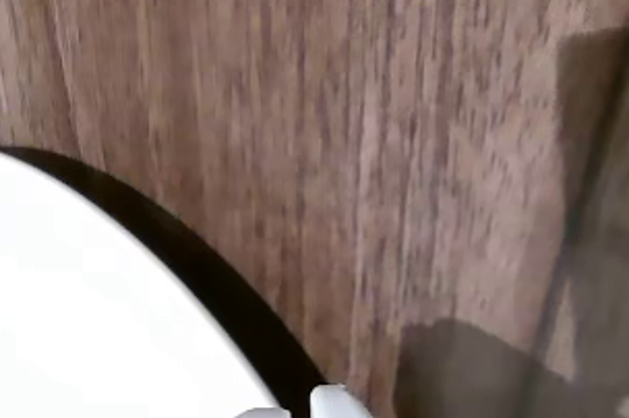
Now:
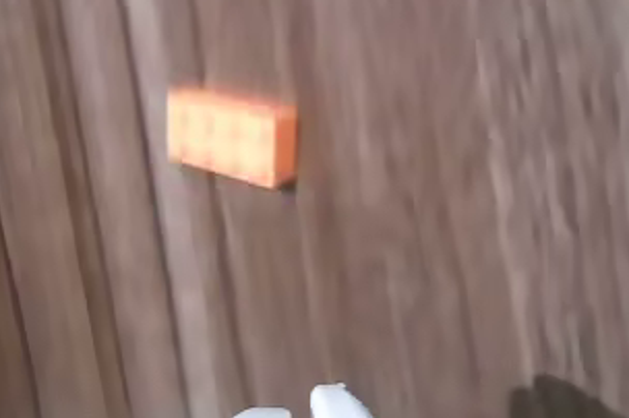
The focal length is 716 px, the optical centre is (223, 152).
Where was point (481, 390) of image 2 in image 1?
out of view
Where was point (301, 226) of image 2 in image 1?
out of view
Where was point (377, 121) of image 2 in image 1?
out of view
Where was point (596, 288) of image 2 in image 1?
out of view
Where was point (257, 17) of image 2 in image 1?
out of view
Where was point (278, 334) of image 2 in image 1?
out of view
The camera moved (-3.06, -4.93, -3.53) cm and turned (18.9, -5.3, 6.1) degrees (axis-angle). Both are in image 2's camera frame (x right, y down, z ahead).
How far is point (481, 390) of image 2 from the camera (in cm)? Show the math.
Match in image 1: out of view, so can't triangulate
Estimated depth ≈ 14.1 cm
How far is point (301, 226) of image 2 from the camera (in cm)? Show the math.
Match in image 1: out of view, so can't triangulate
Estimated depth ≈ 16.2 cm
